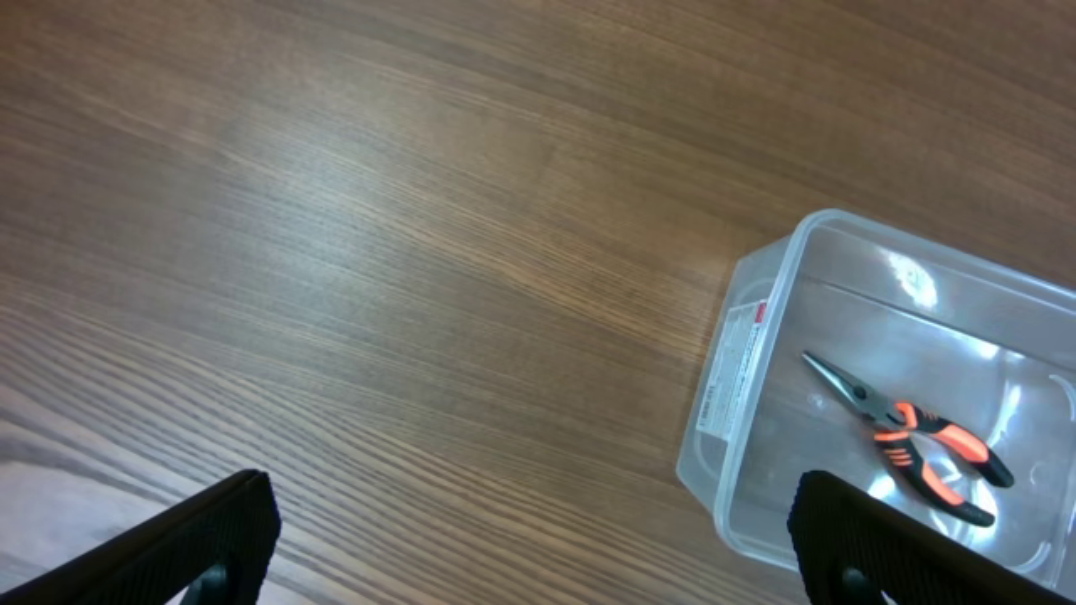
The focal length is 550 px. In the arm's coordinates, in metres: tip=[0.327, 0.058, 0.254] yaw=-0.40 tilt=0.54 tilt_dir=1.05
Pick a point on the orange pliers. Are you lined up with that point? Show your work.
Orange pliers: at (898, 419)
Spot straight below the gripper: (509, 386)
Gap right in the picture: about 0.265 m
Gap up in the picture: about -0.021 m
Picture right, in the arm's axes = (cos(yaw), sin(yaw)) = (cos(-0.40), sin(-0.40)) = (0.921, -0.389)
Picture up, in the arm's axes = (-sin(yaw), cos(yaw)) = (0.389, 0.921)
Move = gap right * picture right + gap up * picture up = 0.265 * (0.921, -0.389) + (-0.021) * (0.389, 0.921) = (0.236, -0.122) m
Goal = tip + move = (0.327, 0.058) + (0.236, -0.122) = (0.563, -0.064) m
Distance to move = sqrt(0.236^2 + (-0.122)^2) = 0.266 m
Lined up (within 0.02 m)? 0.266 >= 0.02, so no
